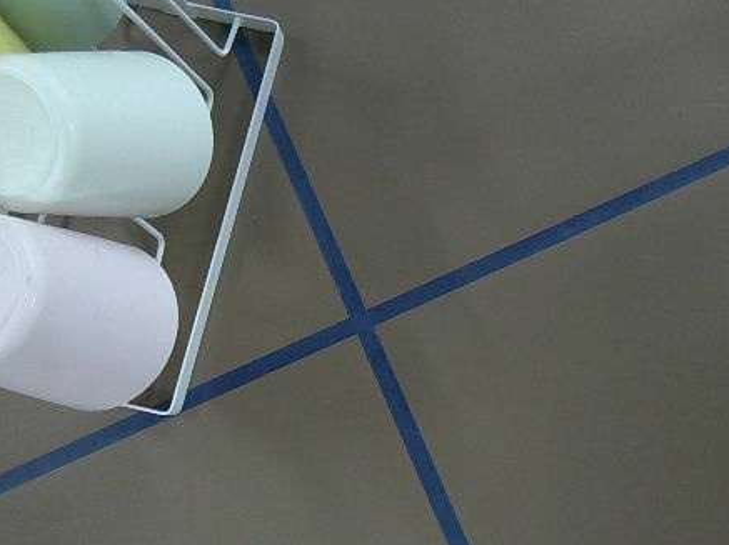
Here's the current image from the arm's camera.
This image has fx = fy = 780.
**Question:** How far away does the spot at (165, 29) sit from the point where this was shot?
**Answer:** It's 46.4 centimeters away.

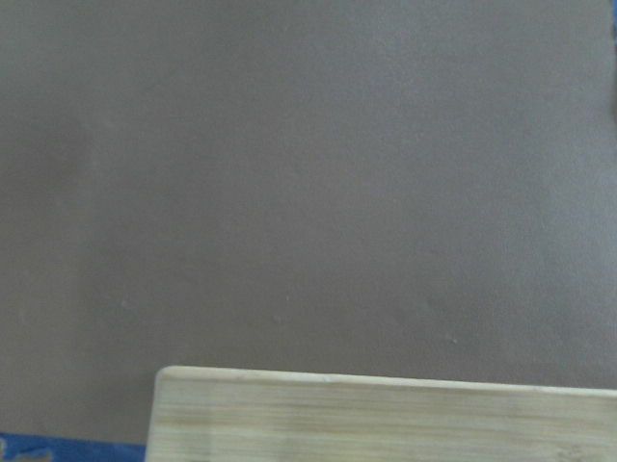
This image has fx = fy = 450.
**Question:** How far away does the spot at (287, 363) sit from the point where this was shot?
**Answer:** It's 18.9 centimeters away.

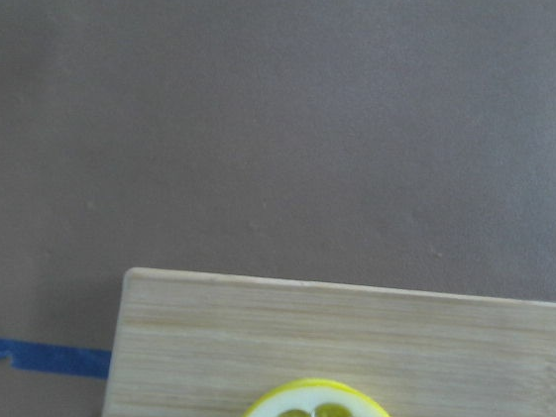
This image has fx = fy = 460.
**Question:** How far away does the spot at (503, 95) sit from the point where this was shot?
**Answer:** It's 20.3 centimeters away.

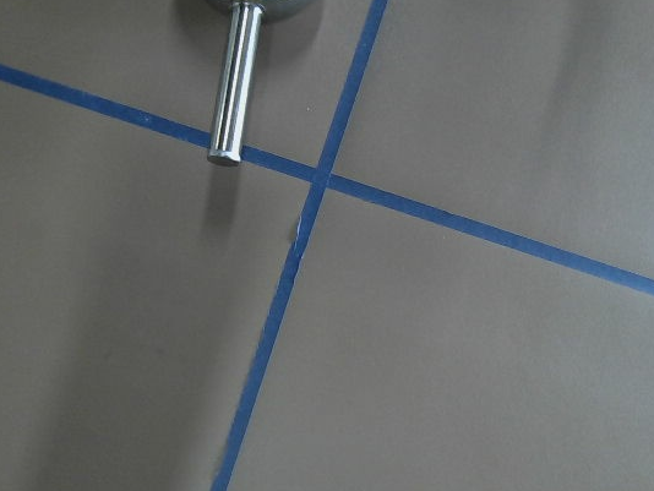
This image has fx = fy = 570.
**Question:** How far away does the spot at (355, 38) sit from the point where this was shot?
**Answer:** It's 37.7 centimeters away.

